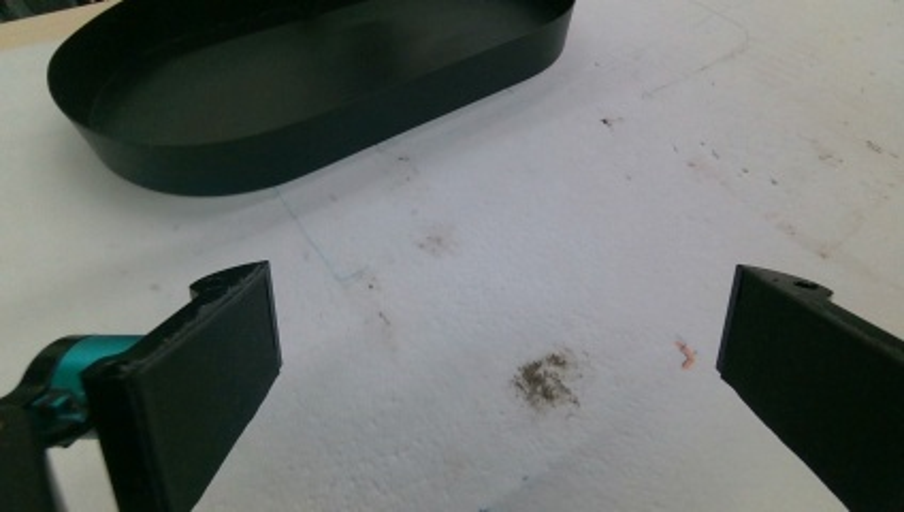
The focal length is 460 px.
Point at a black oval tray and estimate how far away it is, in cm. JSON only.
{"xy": [220, 94], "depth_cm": 25.1}
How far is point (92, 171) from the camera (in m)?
0.21
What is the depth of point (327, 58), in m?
0.28
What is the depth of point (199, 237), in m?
0.19
